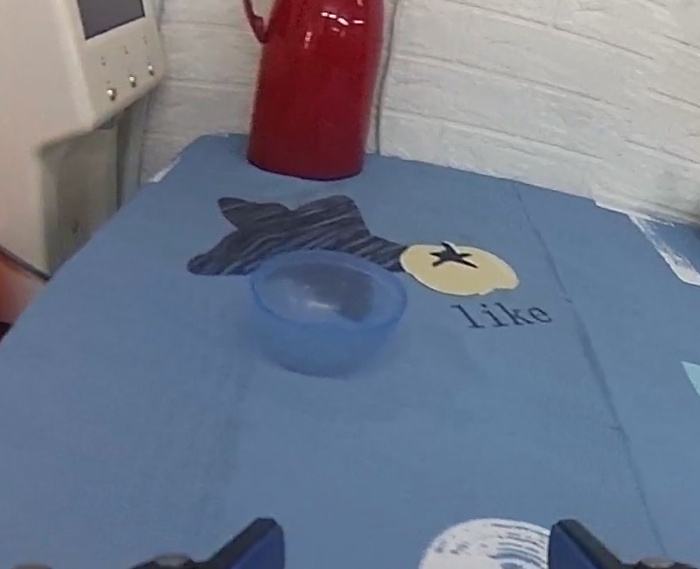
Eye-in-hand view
Between point (428, 420) and point (180, 138), the greater distance from the camera belongs to point (180, 138).
A straight line from point (108, 230) to point (15, 347) would be 6.9 inches long.
Measured from the camera, point (219, 501) is 12.1 inches away.
Point (391, 46) lies at roughly 29.4 inches from the camera.
